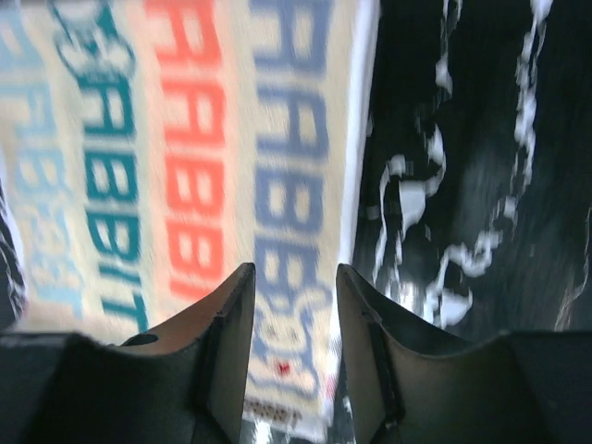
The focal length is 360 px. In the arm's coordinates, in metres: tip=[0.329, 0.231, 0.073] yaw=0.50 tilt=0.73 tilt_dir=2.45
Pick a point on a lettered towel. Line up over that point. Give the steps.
Lettered towel: at (181, 136)
Spot straight below the gripper: (327, 242)
Offset right in the image: about -0.086 m
Offset up in the image: about 0.058 m
Image right, in the arm's axes = (cos(yaw), sin(yaw)) = (cos(0.50), sin(0.50)) = (0.878, 0.479)
Image up, in the arm's axes = (-sin(yaw), cos(yaw)) = (-0.479, 0.878)
Move = offset right * image right + offset up * image up = -0.086 * (0.878, 0.479) + 0.058 * (-0.479, 0.878) = (-0.103, 0.010) m
New position = tip + move = (0.329, 0.231) + (-0.103, 0.010) = (0.226, 0.241) m
Length of the move = sqrt((-0.103)^2 + 0.010^2) = 0.103 m
Lined up to begin with (within 0.02 m)? 0.103 >= 0.02, so no
